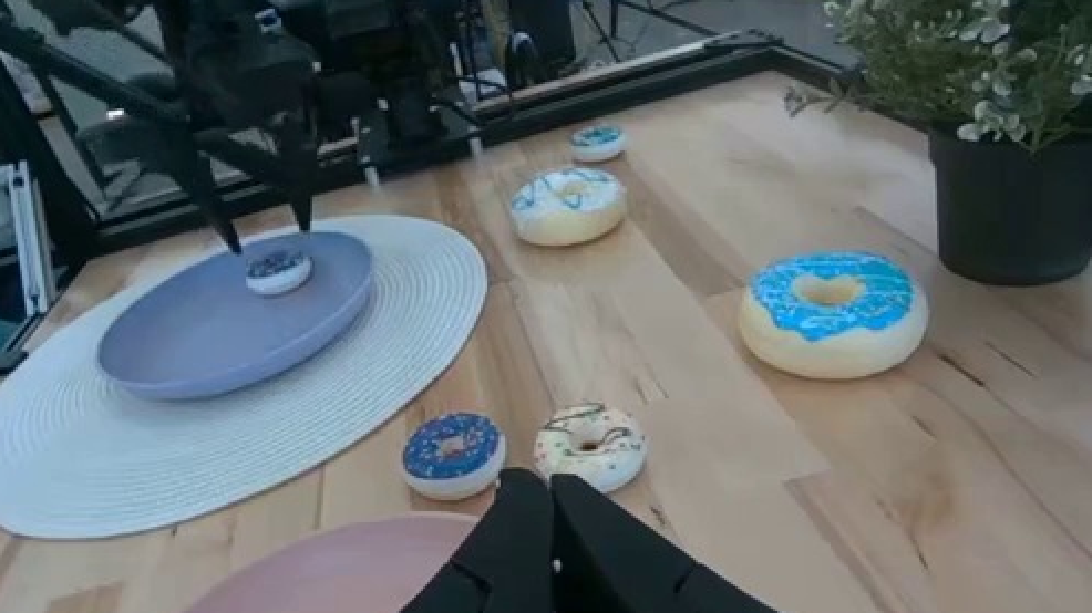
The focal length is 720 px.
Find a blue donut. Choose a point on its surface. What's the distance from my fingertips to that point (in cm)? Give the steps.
Where the fingertips would meet: at (548, 498), depth: about 10.9 cm
Blue donut: at (878, 308), depth: about 31.8 cm
Ahead = object depth - fingertip depth = 31.8 - 10.9 = 20.9 cm
Right of the fingertips: about 16.6 cm
Down from the fingertips: about -4.8 cm
Total distance = sqrt(ahead^2 + right^2 + down^2) = sqrt(20.9^2 + 16.6^2 + (-4.8)^2) = 27.1 cm
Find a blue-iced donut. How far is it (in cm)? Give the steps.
Position in the image: (455, 456)
Opposite edges: (404, 456), (503, 456)
Size in the image = 503 - 404 = 99 px
Physical size: about 4.6 cm
Distance = focal length * physical size / size in the image = 720 * 4.6 / 99 = 33.5 cm
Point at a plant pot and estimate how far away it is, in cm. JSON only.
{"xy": [1024, 204], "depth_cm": 32.6}
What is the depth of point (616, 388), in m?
0.363
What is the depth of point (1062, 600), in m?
0.224
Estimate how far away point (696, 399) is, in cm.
34.1
